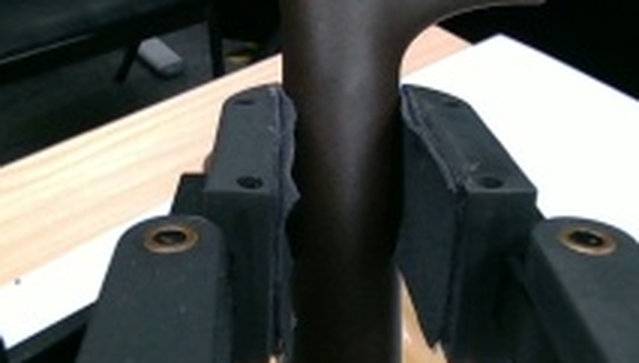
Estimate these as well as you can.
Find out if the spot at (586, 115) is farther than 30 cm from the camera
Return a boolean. True
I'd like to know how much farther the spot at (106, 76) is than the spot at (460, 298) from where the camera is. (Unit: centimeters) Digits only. 139.1
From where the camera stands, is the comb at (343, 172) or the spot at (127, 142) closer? comb at (343, 172)
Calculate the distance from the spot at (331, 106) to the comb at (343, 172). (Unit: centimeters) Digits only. 1.0
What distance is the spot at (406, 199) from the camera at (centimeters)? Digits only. 10.1
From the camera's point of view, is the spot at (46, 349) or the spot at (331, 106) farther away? spot at (331, 106)
